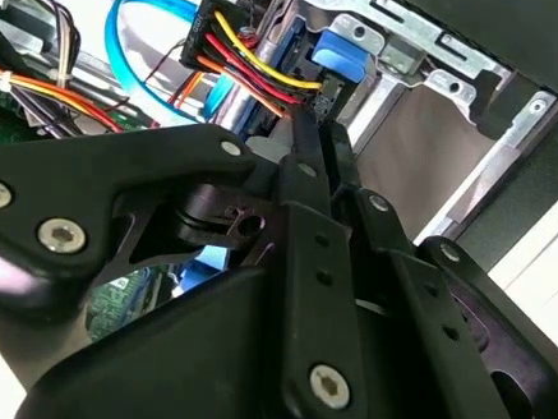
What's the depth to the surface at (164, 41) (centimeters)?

30.6 cm

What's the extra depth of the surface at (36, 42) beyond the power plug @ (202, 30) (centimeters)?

14.6 cm

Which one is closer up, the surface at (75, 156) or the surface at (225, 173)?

the surface at (75, 156)

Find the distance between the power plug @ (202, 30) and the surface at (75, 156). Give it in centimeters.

8.3 cm

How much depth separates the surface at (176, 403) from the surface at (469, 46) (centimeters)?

7.7 cm

